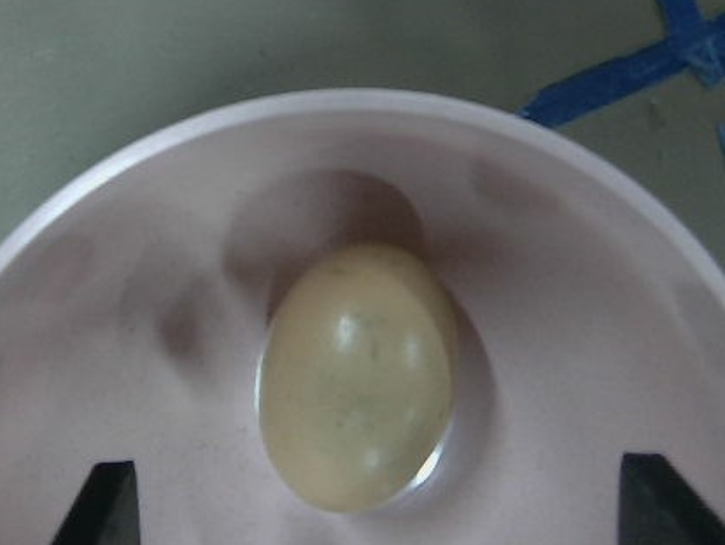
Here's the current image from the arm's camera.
tool tip to the bowl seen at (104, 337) along axis: 2.2 cm
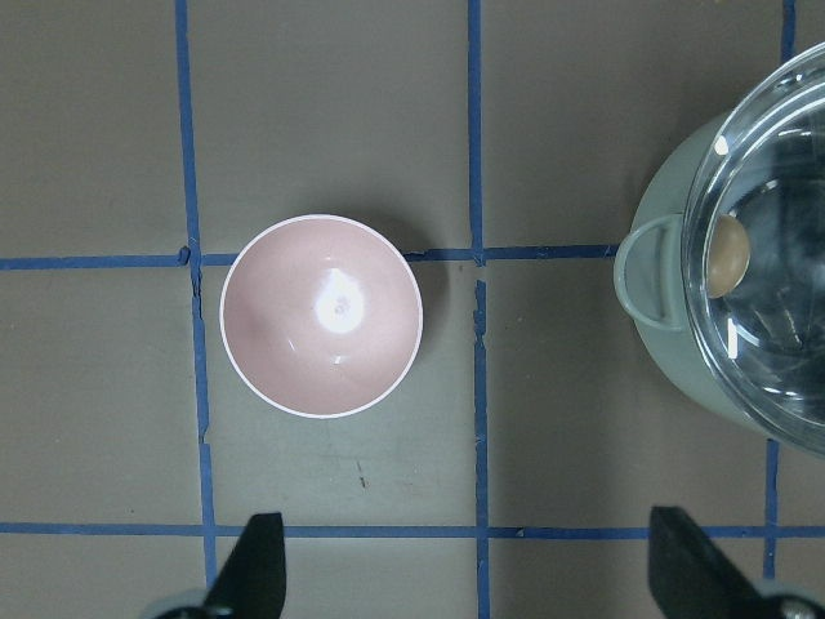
tool tip to the lid along axis: 28.5 cm
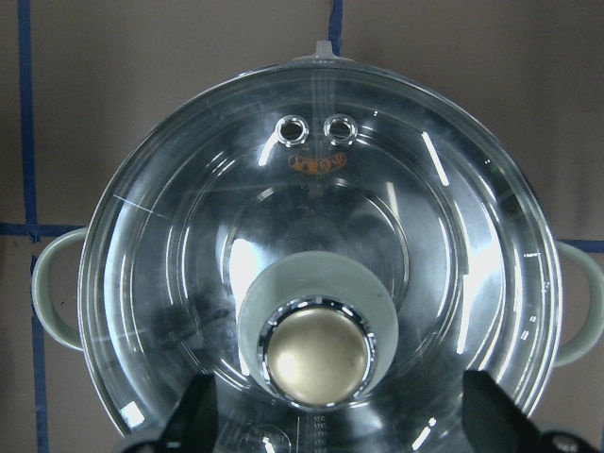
tool tip to the lid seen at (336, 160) along axis: 10.7 cm
